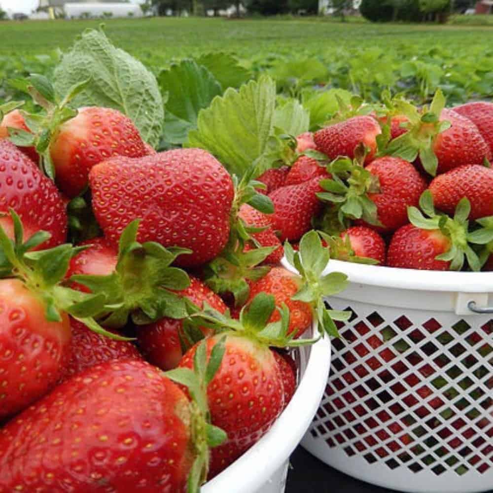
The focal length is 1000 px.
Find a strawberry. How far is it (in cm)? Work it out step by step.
Location: (166, 200)
Opposite edges: (90, 183), (229, 215)
Span in the image = sqrt((229 - 90)**2 + (215 - 183)**2) = 143 px
Actual span ~ 4.5 cm
Depth = focal length * actual span / span in the image = 1000 * 4.5 / 143 = 31.5 cm
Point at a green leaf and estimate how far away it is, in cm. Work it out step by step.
Location: (112, 82)
Opposite edges: (70, 51), (162, 121)
Span in the image = sqrt((162 - 70)**2 + (121 - 51)**2) = 116 px
Actual span ~ 5.4 cm
Depth = focal length * actual span / span in the image = 1000 * 5.4 / 116 = 46.6 cm
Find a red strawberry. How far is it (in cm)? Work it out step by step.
Location: (241, 396)
Opposite edges: (234, 460), (245, 337)
Span in the image = sqrt((245 - 234)**2 + (460 - 337)**2) = 123 px
Actual span ~ 3.4 cm
Depth = focal length * actual span / span in the image = 1000 * 3.4 / 123 = 27.6 cm
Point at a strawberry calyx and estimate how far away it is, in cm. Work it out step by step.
Location: (140, 282)
Opposite edges: (95, 293), (190, 252)
Span in the image = sqrt((190 - 95)**2 + (293 - 252)**2) = 103 px
Actual span ~ 3.1 cm
Depth = focal length * actual span / span in the image = 1000 * 3.1 / 103 = 30.1 cm
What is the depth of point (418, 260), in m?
0.39
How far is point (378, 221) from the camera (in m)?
0.41
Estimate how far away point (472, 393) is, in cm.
39.3
